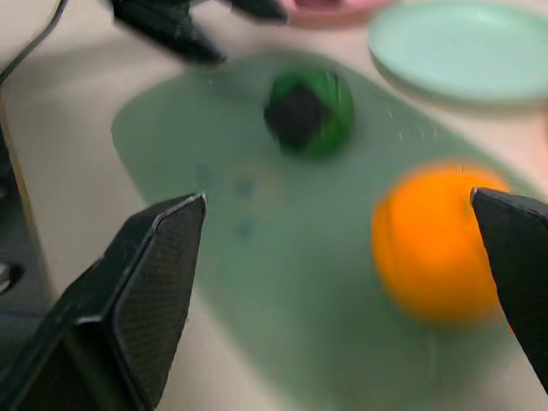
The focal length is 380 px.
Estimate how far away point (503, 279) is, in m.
0.085
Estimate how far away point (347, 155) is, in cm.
26.9
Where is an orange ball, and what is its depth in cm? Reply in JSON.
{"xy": [429, 254], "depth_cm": 15.5}
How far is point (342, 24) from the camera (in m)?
0.422
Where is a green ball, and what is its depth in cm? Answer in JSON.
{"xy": [310, 117], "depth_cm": 23.5}
